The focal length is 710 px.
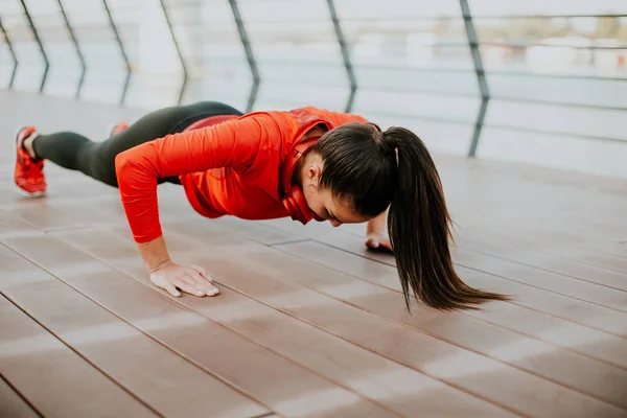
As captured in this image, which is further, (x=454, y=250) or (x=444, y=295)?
(x=454, y=250)

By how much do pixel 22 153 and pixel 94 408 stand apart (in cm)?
196

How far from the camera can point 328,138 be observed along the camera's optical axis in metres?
1.75

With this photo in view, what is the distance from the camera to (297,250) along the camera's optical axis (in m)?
2.32

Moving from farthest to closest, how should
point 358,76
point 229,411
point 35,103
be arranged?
point 35,103 > point 358,76 > point 229,411

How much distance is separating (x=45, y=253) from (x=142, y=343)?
814 mm

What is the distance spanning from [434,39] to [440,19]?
86cm

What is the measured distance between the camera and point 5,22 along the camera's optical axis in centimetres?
1064

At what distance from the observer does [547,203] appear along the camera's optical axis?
3.32m

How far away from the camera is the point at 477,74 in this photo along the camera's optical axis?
515cm

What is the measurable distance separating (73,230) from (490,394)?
1637 millimetres

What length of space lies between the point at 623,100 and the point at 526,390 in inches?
206

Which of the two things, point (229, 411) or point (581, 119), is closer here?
point (229, 411)

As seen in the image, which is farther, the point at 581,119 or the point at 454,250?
the point at 581,119

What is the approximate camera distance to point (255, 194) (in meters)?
2.06

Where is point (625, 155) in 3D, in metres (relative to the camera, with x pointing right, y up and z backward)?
(4.73, 0.82, -10.75)

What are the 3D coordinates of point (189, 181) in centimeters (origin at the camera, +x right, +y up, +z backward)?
(-40, 9, -227)

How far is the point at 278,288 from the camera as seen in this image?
1918 mm

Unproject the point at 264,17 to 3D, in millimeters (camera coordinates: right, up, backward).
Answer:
(-476, 1878, -6945)

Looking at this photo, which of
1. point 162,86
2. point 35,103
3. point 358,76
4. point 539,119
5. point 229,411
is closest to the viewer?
point 229,411

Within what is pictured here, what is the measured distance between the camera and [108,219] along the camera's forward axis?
262 centimetres

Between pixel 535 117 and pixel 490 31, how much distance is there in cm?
861

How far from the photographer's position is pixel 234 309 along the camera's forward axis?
68.5 inches
